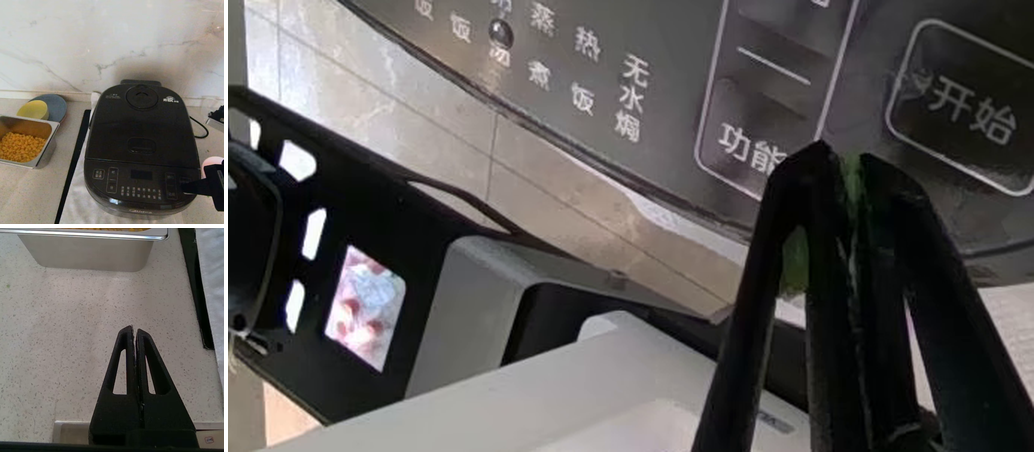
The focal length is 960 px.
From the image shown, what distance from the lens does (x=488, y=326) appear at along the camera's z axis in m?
0.497

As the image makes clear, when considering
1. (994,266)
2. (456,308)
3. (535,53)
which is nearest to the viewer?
(994,266)

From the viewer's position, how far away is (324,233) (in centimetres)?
56.0

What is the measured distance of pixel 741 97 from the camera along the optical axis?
145mm

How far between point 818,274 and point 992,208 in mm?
32

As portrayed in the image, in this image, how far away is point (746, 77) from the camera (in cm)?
14.3

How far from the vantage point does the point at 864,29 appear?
126 millimetres

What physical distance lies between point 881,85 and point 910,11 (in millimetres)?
11

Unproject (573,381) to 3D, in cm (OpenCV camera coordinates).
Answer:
(-2.2, 6.1, 38.6)

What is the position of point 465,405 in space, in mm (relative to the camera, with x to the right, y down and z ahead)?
(-56, 62, 343)

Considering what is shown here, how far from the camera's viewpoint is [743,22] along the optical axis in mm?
138

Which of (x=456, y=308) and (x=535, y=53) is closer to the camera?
(x=535, y=53)

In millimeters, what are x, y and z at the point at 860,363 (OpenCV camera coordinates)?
(24, 14, 97)

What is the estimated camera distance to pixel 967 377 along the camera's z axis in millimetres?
93

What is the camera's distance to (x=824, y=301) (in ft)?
0.343

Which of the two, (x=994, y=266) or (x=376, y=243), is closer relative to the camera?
(x=994, y=266)

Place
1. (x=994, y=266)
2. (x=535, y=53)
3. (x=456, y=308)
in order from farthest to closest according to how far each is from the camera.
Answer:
(x=456, y=308), (x=535, y=53), (x=994, y=266)

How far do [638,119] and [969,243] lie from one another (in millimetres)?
60

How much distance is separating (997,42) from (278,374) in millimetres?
555

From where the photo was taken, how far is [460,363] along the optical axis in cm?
51.1

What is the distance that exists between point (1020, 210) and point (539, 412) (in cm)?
25.7

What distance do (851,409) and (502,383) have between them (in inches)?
11.32
